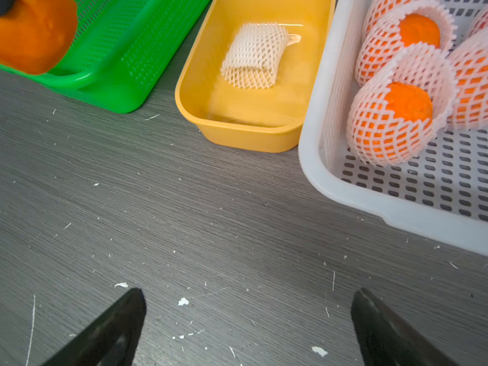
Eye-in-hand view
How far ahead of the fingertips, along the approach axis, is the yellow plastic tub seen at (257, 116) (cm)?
22.9 centimetres.

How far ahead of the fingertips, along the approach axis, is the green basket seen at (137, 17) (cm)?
23.9 centimetres.

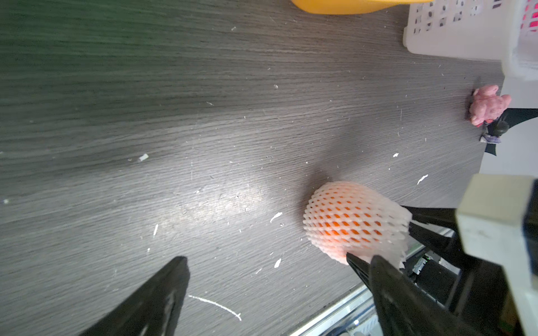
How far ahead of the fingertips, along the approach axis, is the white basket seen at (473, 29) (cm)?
13.5 centimetres.

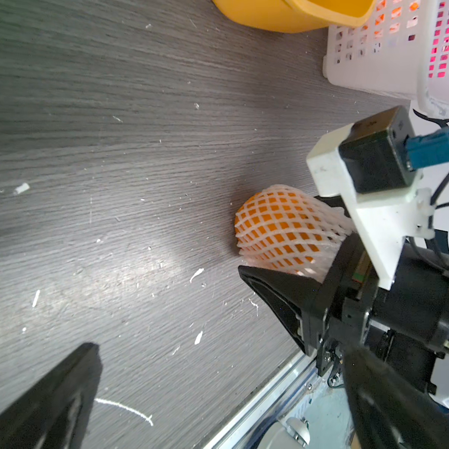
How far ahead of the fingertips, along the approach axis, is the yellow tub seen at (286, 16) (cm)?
14.1 centimetres.

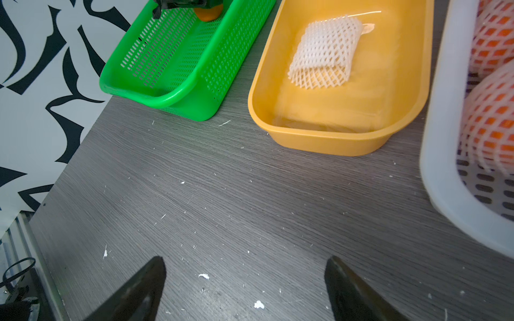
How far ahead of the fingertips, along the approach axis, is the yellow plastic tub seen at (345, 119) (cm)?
15.9 centimetres.

